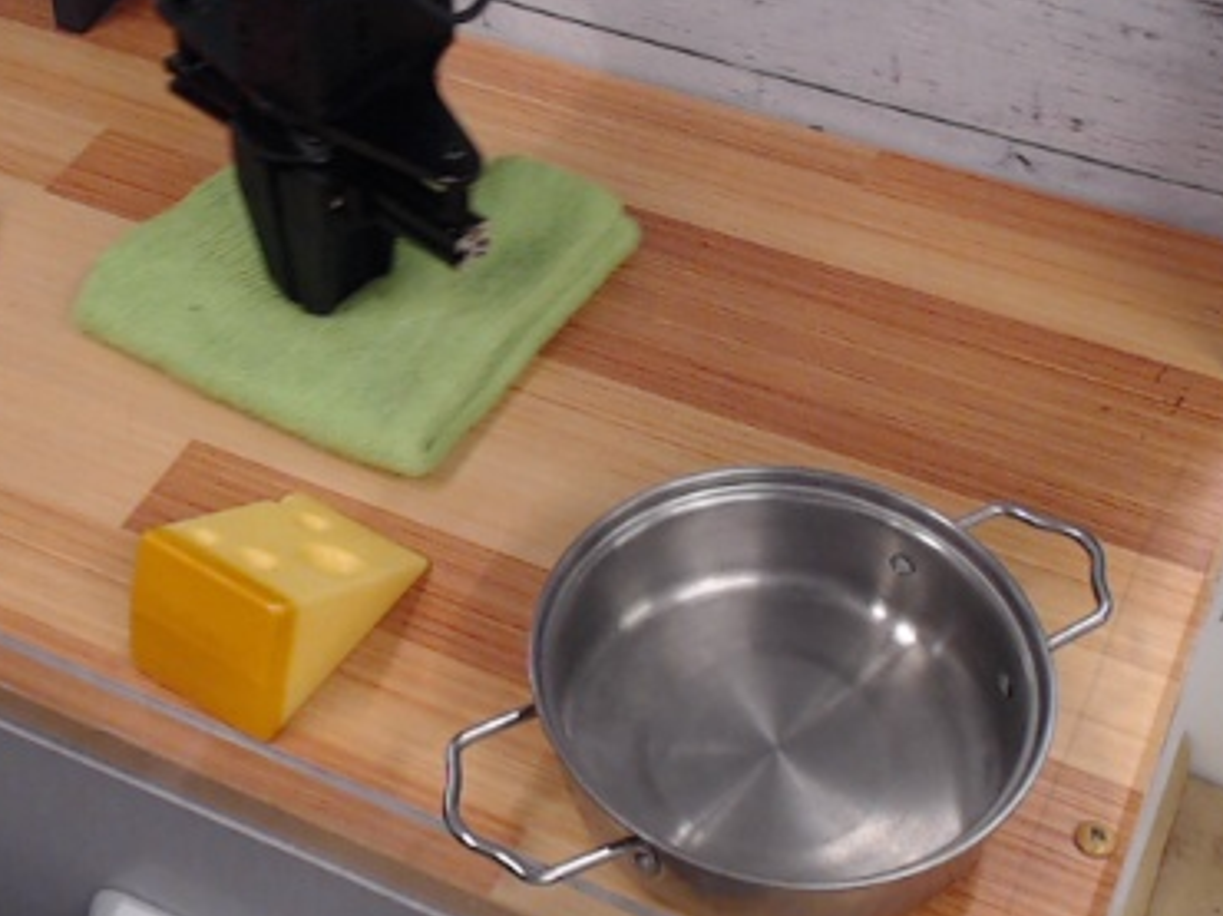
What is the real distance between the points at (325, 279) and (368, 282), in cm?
2.3
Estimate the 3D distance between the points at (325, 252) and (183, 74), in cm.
6.2
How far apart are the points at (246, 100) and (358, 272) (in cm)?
5.2
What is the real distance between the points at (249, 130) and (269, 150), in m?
0.007
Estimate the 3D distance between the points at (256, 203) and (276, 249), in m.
0.016
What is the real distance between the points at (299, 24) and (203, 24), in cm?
5.1
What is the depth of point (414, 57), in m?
0.471
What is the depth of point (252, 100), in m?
0.481
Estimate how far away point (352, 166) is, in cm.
46.5
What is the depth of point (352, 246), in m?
0.496
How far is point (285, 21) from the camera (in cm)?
44.3
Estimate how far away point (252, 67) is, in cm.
46.3
